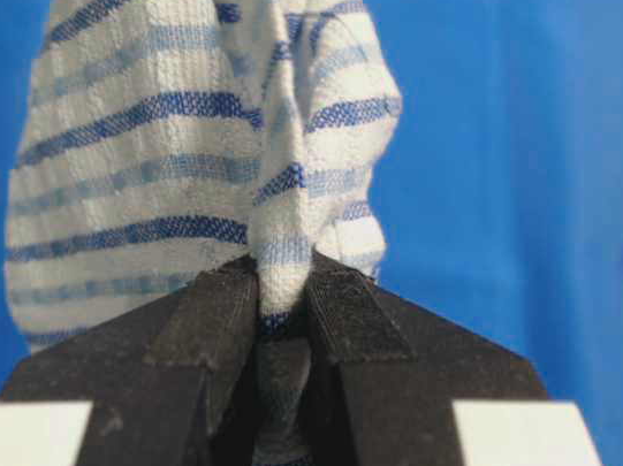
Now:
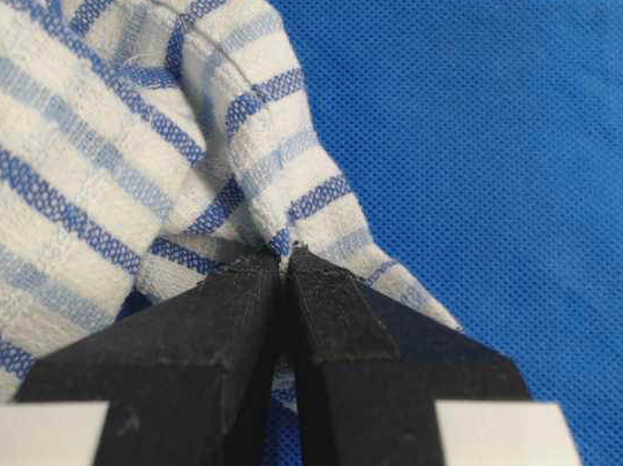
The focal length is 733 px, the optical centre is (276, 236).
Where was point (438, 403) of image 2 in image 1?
on the gripper
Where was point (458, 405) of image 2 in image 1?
on the gripper
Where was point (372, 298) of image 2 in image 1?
on the gripper
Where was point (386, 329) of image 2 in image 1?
on the gripper
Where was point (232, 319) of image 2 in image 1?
on the gripper
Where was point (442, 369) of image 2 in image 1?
on the gripper
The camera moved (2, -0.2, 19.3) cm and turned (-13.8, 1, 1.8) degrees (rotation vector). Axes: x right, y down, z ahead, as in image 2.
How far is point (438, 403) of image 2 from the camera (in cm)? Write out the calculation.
Match in image 1: it moves with the camera, so can't triangulate
Depth ≈ 7.5 cm
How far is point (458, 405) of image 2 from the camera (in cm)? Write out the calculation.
Match in image 1: it moves with the camera, so can't triangulate
Depth ≈ 7.4 cm
